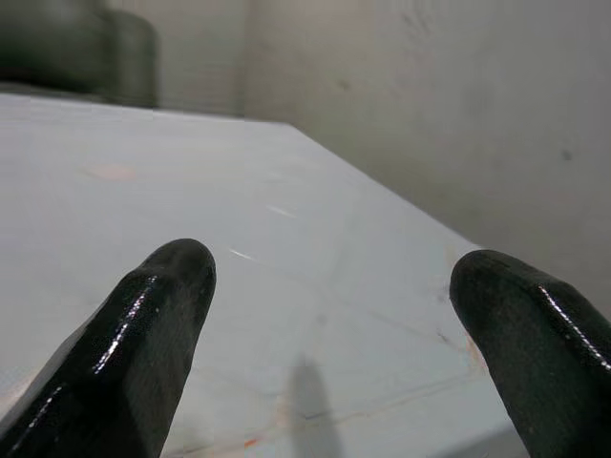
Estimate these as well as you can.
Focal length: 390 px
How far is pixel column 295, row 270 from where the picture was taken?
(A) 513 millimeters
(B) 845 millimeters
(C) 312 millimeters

C

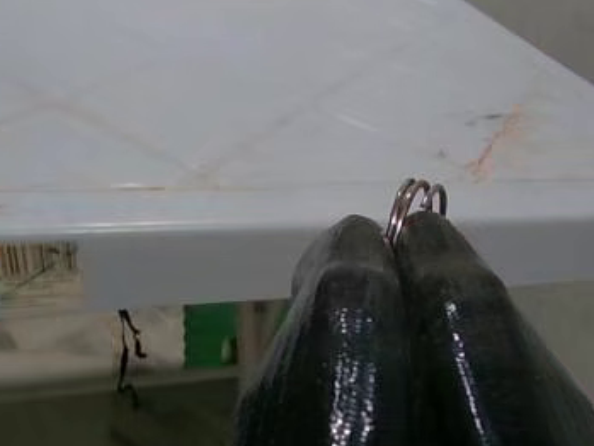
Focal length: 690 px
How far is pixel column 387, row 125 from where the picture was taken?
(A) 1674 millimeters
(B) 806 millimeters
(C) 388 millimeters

C

